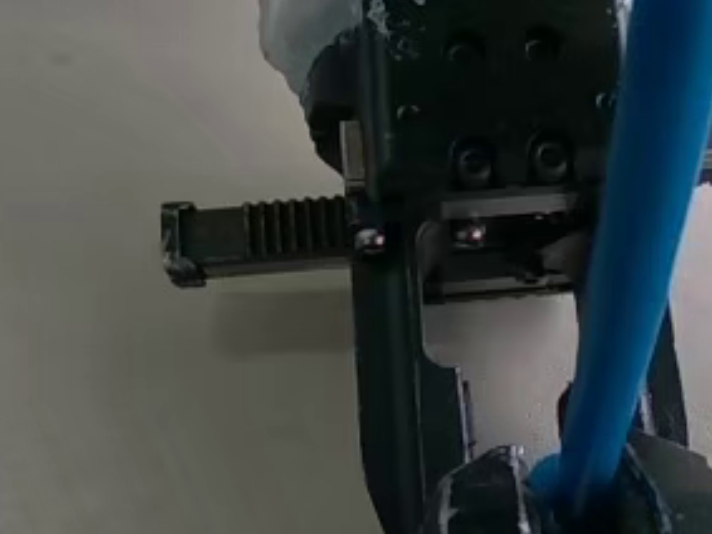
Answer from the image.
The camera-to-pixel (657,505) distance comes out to 2.9in.
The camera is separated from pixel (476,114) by 4.9in.
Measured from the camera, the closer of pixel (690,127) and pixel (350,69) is pixel (690,127).
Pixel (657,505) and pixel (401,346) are 2.4in apart.
